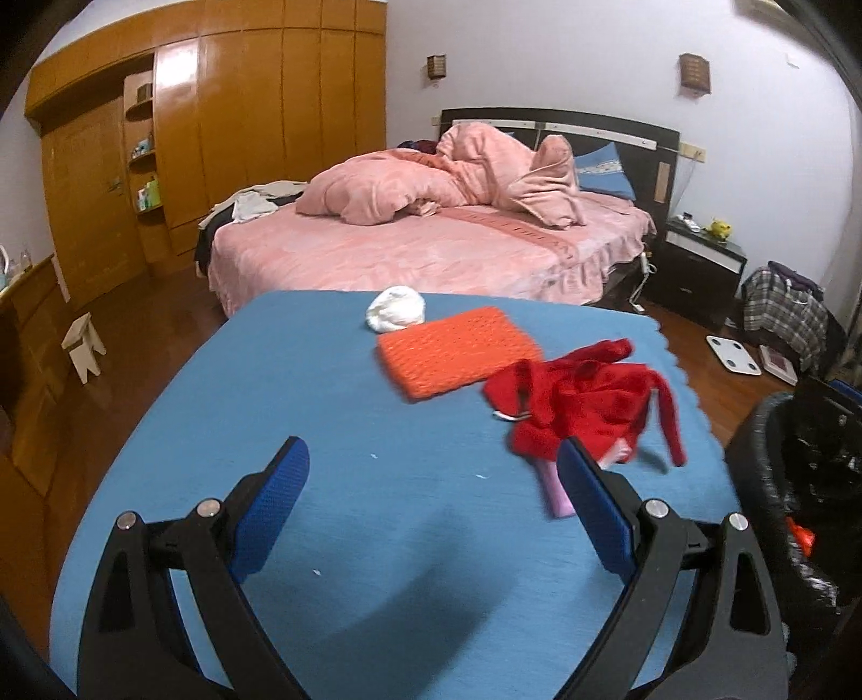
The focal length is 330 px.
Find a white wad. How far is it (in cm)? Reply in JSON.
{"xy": [396, 308], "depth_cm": 34.8}
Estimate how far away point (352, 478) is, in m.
0.217
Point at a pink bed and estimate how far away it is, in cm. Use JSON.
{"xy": [431, 253], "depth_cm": 71.7}
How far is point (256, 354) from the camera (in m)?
0.337
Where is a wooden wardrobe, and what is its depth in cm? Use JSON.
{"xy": [243, 108], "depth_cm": 185.2}
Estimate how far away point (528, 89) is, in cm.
176.7
